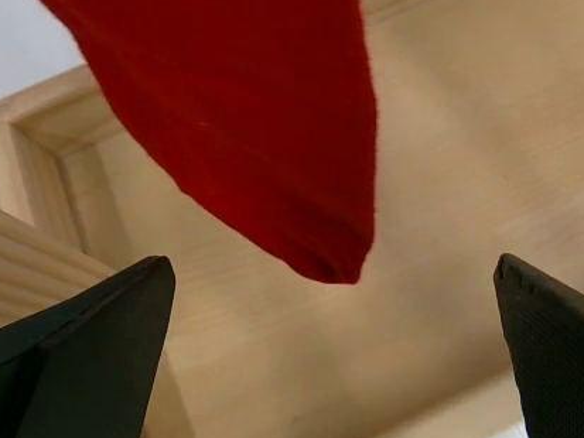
Checking: how far is the spot at [290, 409] from my camera right now? A rough figure will do. Answer in a sentence.
=> The depth of the spot at [290, 409] is 265 mm.
Depth to the spot at [310, 424], please. A rough figure will do. Answer in a sentence.
=> The camera sees the spot at [310, 424] at a depth of 262 mm.
Which of the spot at [3, 174] and the spot at [12, 44] is the camera farther from? Answer in a sentence.
=> Measured from the camera, the farther of the spot at [3, 174] and the spot at [12, 44] is the spot at [12, 44].
In the actual world, the spot at [260, 396] is how far from the spot at [290, 409]? A rough figure will do. Answer in a sentence.
=> The spot at [260, 396] and the spot at [290, 409] sit about 15 mm from each other.
Estimate, in the real 3D scene, the distance from the spot at [310, 424] to the spot at [485, 430]. A rough figure will do. Answer in a sentence.
=> Taking depth into account, the spot at [310, 424] and the spot at [485, 430] are 85 mm apart.
Straight-line distance, the spot at [3, 174] to the spot at [364, 410]? A rough figure will do. Answer in a sentence.
=> The actual distance between the spot at [3, 174] and the spot at [364, 410] is close to 203 mm.
Given 500 mm, is the spot at [260, 396] nearer the camera than that?
=> Yes.
